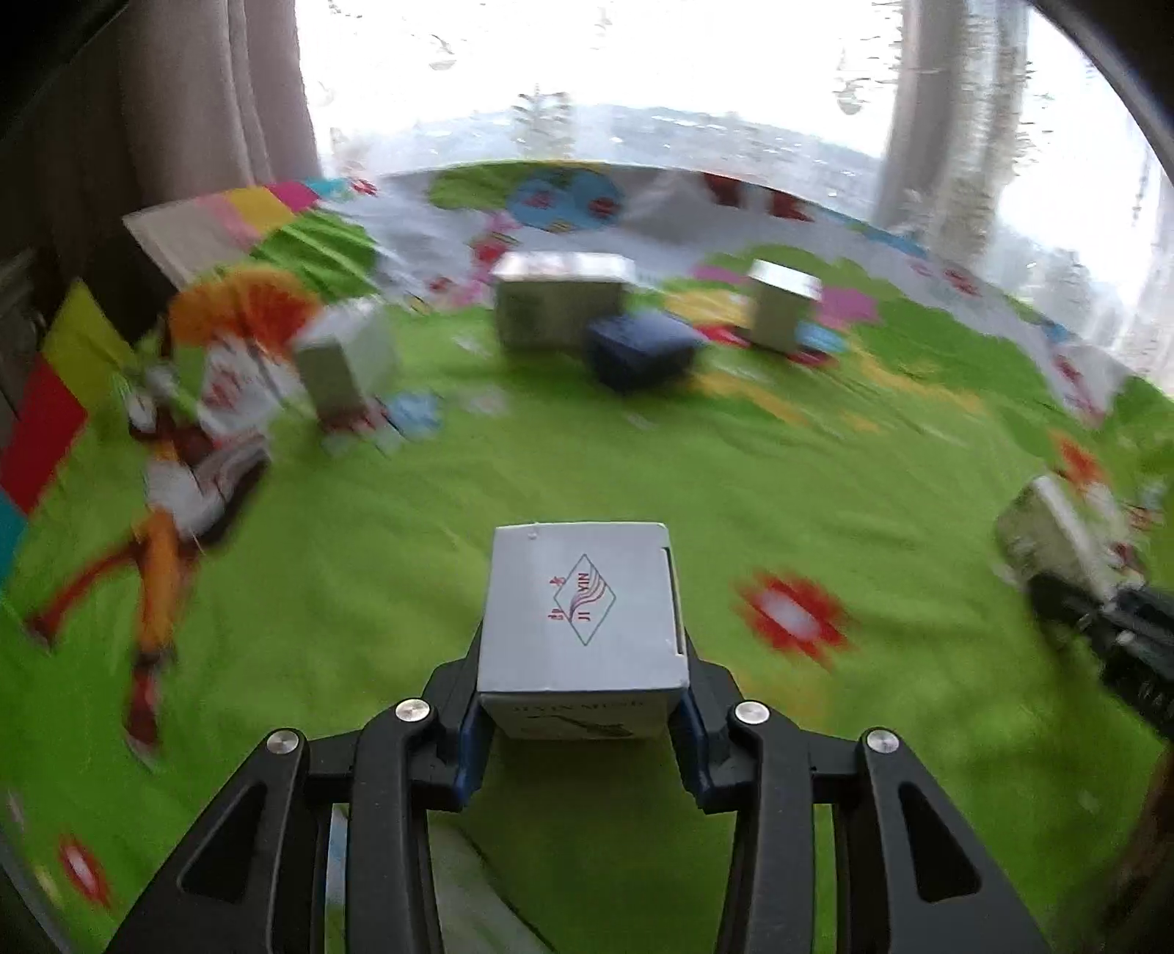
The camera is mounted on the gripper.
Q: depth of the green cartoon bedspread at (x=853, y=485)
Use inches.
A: around 6.7 inches
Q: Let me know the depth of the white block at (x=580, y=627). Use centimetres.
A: around 8.9 centimetres
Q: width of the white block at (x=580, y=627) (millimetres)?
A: around 41 millimetres
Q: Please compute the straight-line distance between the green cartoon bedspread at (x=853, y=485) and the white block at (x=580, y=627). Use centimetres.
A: around 14.9 centimetres
